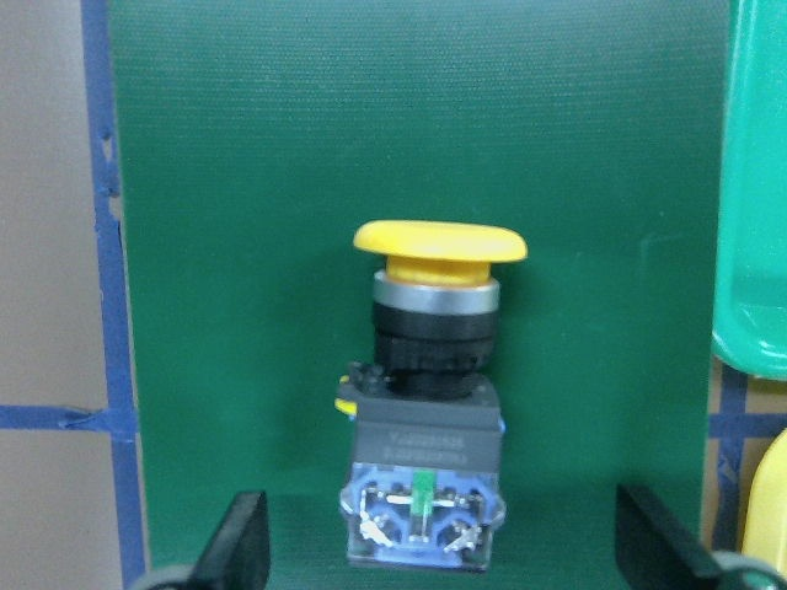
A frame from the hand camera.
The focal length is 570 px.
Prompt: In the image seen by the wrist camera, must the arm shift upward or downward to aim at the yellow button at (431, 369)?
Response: up

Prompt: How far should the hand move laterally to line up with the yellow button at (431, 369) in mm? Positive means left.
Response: 4

